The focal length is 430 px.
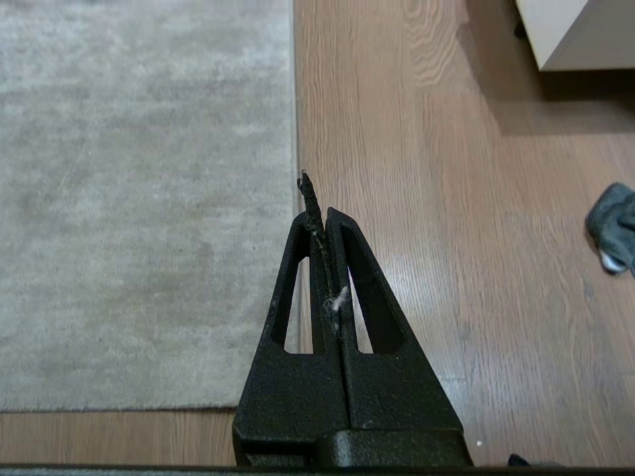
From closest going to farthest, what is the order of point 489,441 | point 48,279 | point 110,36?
point 489,441 → point 48,279 → point 110,36

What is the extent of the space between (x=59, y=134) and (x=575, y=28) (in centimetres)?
100.1

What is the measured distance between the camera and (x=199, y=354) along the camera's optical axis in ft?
2.293

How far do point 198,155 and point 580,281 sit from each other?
754mm

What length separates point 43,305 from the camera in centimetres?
72.7

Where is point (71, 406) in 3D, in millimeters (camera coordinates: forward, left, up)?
(664, 399, -275)

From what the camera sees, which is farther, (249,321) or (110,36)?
(110,36)

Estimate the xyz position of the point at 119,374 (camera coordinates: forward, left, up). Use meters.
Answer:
(0.685, 0.328, -0.227)

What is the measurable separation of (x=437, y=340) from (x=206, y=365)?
0.389m

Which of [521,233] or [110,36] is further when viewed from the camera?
[110,36]

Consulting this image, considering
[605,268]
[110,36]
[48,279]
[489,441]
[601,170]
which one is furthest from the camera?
[110,36]

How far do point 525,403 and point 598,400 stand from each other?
0.389 feet

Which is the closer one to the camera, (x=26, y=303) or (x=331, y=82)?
(x=26, y=303)

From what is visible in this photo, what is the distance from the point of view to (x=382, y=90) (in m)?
0.965

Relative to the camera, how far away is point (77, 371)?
0.686 m

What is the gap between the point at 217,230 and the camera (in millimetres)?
796

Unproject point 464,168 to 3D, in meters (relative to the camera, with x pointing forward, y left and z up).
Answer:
(0.888, -0.294, 0.139)

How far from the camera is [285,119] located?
909mm

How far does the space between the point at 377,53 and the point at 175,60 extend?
0.464 m

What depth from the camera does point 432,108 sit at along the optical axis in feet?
3.113

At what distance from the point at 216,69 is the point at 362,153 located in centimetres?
38.7

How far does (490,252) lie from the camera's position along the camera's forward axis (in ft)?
2.669

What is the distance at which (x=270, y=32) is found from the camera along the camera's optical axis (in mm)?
1017
